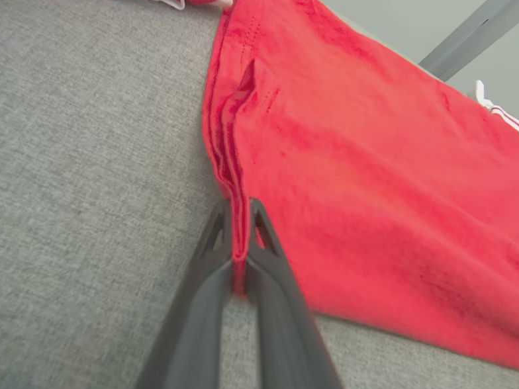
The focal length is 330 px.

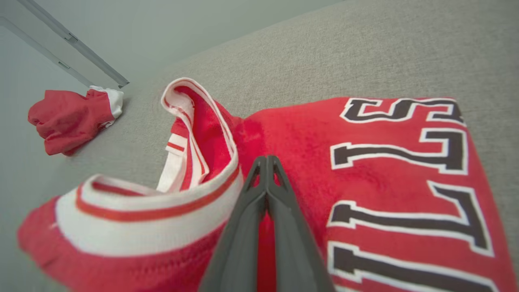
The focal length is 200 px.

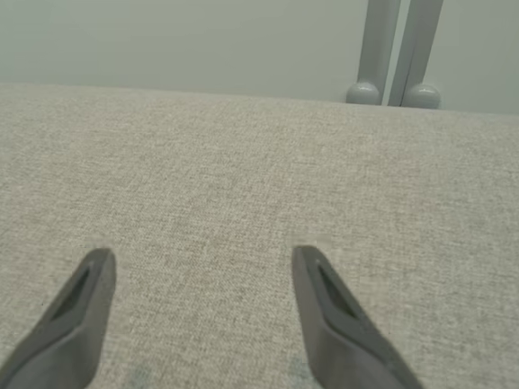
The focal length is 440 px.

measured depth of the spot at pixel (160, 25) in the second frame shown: 66.7 centimeters
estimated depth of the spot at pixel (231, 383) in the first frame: 10.3 centimeters
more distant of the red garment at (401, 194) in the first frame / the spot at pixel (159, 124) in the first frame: the red garment at (401, 194) in the first frame
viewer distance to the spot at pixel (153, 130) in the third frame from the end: 13.1 centimeters
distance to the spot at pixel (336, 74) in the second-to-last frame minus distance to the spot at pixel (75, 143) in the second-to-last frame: -18.5 centimeters
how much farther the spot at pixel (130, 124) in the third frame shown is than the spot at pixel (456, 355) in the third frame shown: 12.2 centimeters
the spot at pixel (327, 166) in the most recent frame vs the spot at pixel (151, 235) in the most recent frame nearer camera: the spot at pixel (151, 235) in the most recent frame
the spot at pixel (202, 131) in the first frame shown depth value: 14.0 centimeters
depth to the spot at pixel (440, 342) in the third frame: 13.8 centimeters
